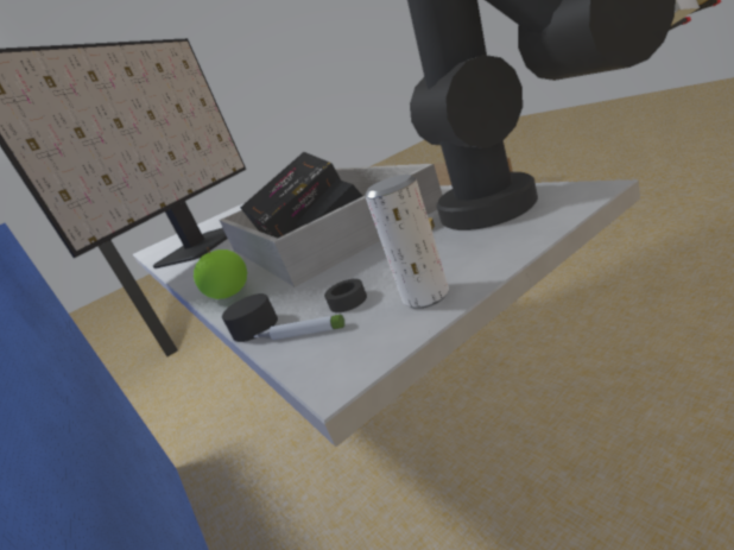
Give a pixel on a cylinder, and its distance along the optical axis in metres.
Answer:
[250, 317], 0.530 metres

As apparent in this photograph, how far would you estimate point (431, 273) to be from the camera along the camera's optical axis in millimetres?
450

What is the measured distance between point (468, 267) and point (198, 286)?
41.6 cm

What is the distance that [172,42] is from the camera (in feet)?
3.819

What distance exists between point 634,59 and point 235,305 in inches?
21.10

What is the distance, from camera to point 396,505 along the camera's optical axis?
1152mm

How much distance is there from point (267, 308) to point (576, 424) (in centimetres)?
100.8

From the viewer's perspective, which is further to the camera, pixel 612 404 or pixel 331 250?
pixel 612 404

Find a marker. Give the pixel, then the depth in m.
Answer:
[304, 327], 0.494 m

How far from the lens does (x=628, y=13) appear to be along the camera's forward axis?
0.449 m

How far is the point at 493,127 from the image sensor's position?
22.21 inches

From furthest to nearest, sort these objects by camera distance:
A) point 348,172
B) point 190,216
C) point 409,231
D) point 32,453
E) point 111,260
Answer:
point 111,260 → point 190,216 → point 348,172 → point 32,453 → point 409,231

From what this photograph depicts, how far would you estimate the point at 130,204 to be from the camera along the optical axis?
3.205ft

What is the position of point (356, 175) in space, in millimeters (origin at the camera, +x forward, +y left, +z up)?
(963, 23, 219)

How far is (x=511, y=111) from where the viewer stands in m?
0.564

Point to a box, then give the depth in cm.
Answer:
(290, 195), 76.5 cm

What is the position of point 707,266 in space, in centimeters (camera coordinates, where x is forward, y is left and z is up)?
(160.3, -123.5, 3.0)

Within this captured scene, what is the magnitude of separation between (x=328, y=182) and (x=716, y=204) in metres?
2.017

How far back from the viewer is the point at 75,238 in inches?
33.80

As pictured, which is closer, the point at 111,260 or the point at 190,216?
the point at 190,216
